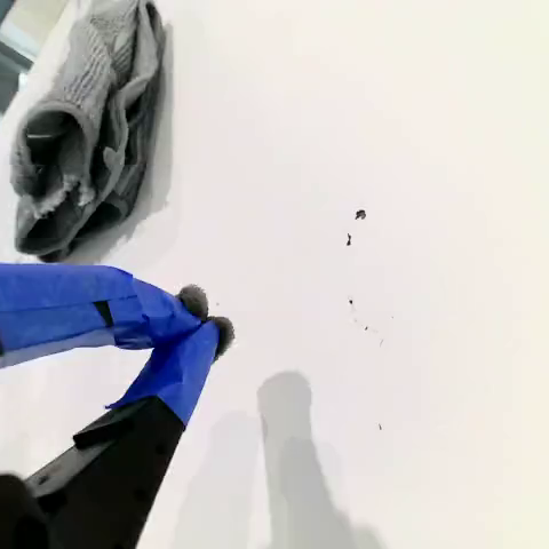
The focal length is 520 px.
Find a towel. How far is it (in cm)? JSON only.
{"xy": [82, 140], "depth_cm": 25.6}
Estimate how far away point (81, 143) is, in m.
0.257
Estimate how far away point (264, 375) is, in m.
0.164
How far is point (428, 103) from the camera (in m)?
0.154
